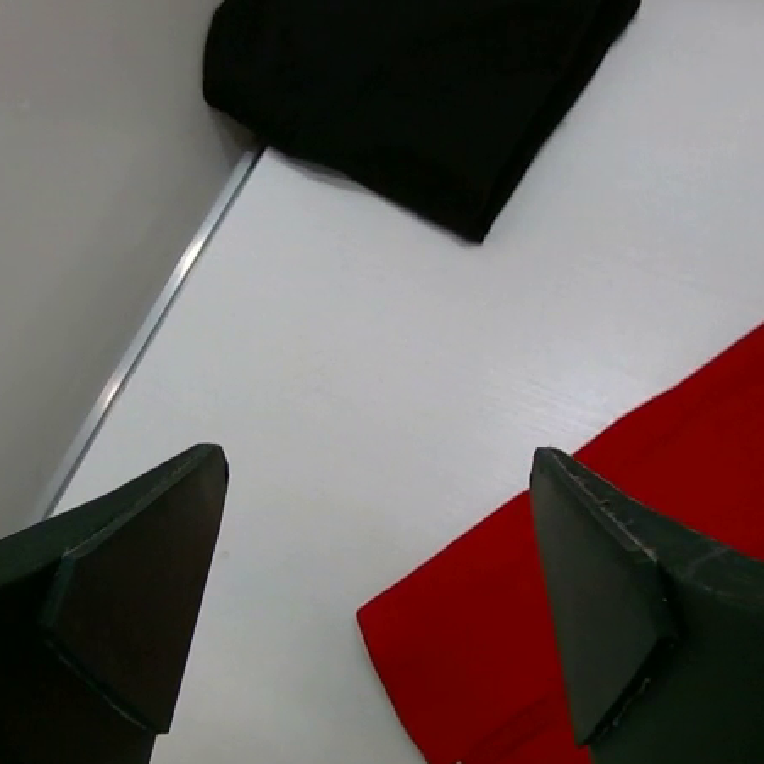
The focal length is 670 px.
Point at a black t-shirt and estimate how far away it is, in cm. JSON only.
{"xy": [412, 75], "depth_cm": 43.4}
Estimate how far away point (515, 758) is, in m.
0.330
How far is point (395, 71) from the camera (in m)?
0.437
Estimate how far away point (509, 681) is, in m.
0.340
